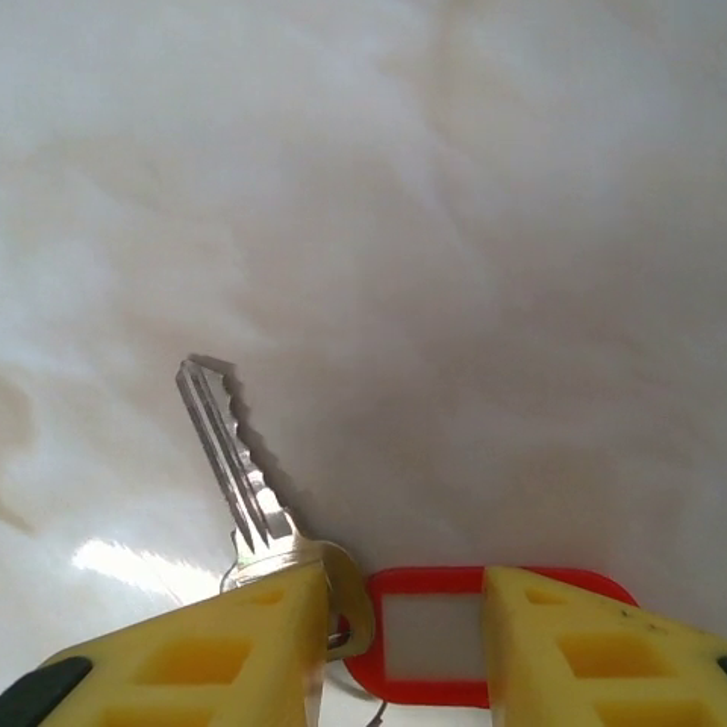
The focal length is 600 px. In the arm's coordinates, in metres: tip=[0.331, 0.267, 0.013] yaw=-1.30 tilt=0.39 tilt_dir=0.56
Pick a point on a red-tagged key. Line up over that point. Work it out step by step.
Red-tagged key: at (423, 659)
Going straight down, the gripper lands at: (407, 587)
Gap right in the image ≈ 0.003 m
Gap up in the image ≈ -0.013 m
Image right, in the arm's axes = (cos(yaw), sin(yaw)) = (cos(-1.30), sin(-1.30)) = (0.267, -0.964)
Image up, in the arm's axes = (-sin(yaw), cos(yaw)) = (0.964, 0.267)
Move = gap right × image right + gap up × image up = 0.003 × (0.267, -0.964) + (-0.013) × (0.964, 0.267) = (-0.012, -0.006) m
New position = tip + move = (0.331, 0.267) + (-0.012, -0.006) = (0.319, 0.261) m
Distance to move = √((-0.012)² + (-0.006)²) = 0.013 m
Lined up before the move (within 0.02 m)? 0.013 < 0.02, so yes
